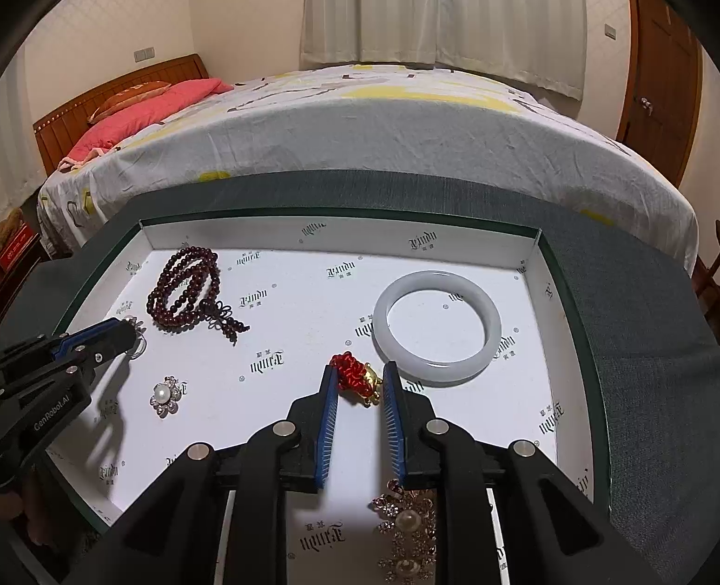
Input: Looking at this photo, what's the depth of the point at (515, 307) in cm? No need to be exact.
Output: About 15 centimeters from the camera.
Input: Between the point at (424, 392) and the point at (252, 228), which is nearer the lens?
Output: Going with the point at (424, 392).
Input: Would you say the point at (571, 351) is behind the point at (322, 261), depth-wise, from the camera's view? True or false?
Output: false
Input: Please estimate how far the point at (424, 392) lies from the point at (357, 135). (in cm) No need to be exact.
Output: Around 31 centimeters, point to point.
